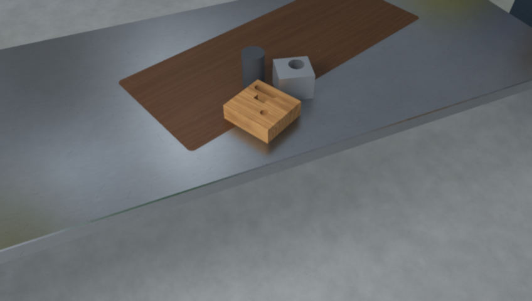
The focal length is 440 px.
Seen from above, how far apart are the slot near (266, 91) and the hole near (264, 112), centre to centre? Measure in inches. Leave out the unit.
2
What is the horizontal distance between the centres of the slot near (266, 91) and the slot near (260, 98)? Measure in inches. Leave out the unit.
1
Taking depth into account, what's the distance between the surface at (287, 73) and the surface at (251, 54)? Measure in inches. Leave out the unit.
3
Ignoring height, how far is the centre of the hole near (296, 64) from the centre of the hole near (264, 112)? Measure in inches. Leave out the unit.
5
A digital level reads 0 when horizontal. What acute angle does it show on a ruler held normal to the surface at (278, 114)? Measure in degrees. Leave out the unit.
90
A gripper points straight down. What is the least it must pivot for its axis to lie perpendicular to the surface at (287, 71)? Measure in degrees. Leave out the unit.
0
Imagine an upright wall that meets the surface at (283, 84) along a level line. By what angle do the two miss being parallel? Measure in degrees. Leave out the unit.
0
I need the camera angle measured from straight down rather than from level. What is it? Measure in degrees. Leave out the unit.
43
